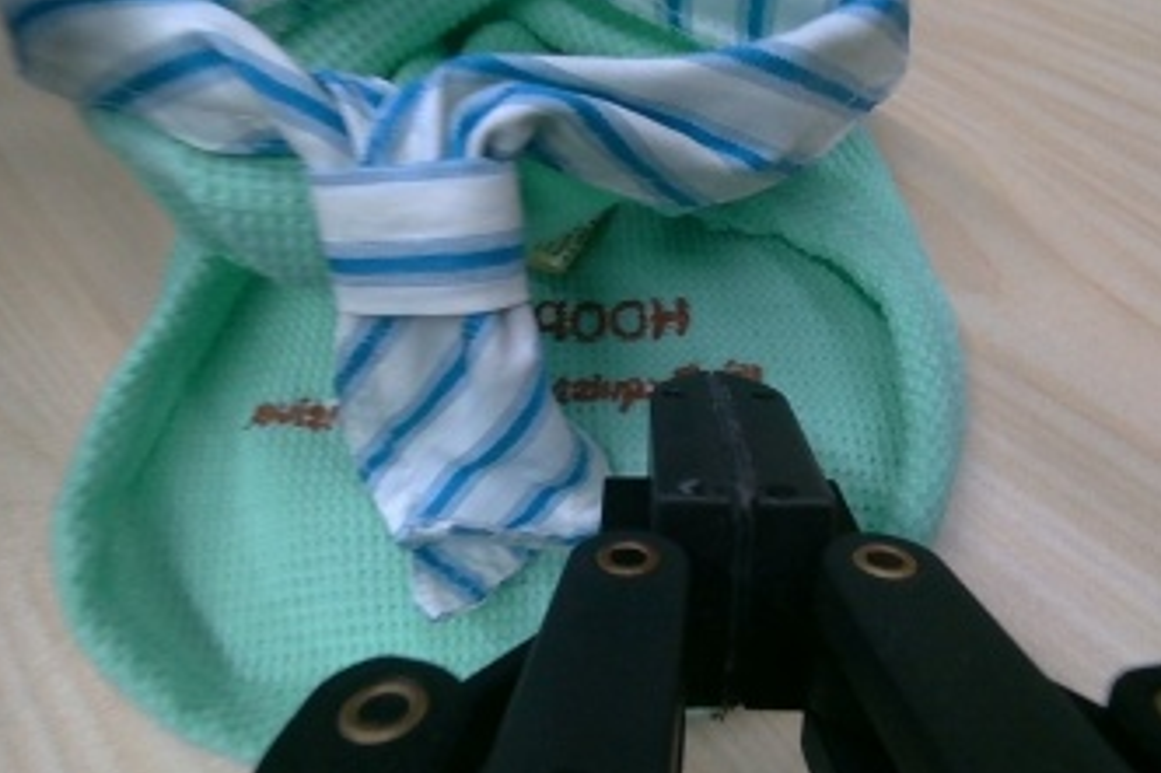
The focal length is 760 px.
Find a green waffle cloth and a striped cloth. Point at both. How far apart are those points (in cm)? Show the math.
Green waffle cloth: at (232, 564), depth ≈ 11.9 cm
Striped cloth: at (680, 131), depth ≈ 11.8 cm
Difference in the image plane ≈ 9.8 cm
Depth difference = 11.9 - 11.8 = 0.1 cm
Straight-line distance = sqrt(difference in the image plane^2 + depth difference^2) = sqrt(9.8^2 + 0.1^2) = 9.8 cm
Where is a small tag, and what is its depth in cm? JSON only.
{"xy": [557, 253], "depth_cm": 14.6}
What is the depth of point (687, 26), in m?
0.147
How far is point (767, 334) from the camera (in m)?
0.133
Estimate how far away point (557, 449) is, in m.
0.098
